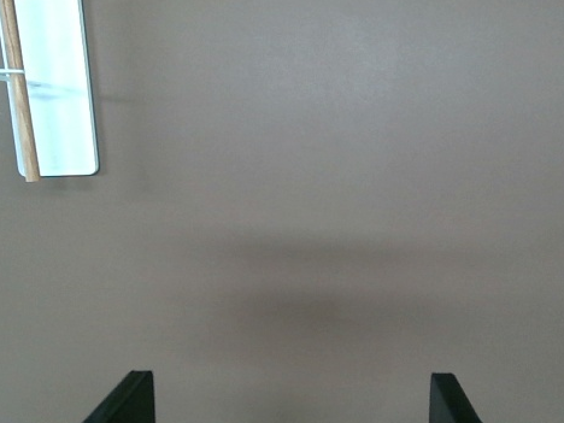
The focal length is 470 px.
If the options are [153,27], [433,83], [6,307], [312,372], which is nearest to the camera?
[433,83]

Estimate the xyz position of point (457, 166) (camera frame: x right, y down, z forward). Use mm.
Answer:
(217, -55, 560)

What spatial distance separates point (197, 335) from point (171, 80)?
0.338 meters

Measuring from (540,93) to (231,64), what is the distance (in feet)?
1.233

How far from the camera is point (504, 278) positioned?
57.5 centimetres

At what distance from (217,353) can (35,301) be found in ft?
0.860

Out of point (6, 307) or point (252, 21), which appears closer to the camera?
point (252, 21)

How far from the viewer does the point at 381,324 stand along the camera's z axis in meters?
0.609

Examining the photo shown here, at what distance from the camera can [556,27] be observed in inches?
20.29

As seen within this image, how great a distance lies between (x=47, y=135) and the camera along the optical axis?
0.624m

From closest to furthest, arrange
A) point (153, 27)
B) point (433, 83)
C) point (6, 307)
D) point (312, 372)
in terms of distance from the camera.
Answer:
point (433, 83), point (153, 27), point (312, 372), point (6, 307)

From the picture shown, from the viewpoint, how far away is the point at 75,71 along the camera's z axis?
605 mm

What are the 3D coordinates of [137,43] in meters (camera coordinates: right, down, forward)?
(-0.177, -0.208, 0.592)

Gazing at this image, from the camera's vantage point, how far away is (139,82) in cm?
60.0

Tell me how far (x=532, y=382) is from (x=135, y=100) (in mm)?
634

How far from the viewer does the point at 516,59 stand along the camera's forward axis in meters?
0.528

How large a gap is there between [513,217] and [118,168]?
50.8 cm

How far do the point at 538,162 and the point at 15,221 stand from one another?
684mm

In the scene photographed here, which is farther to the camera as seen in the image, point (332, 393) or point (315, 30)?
point (332, 393)

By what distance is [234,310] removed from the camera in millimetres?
635

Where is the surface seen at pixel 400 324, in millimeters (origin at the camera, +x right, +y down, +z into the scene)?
(157, 149, 605)

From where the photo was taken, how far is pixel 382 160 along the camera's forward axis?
0.573 metres

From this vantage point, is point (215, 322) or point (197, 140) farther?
point (215, 322)
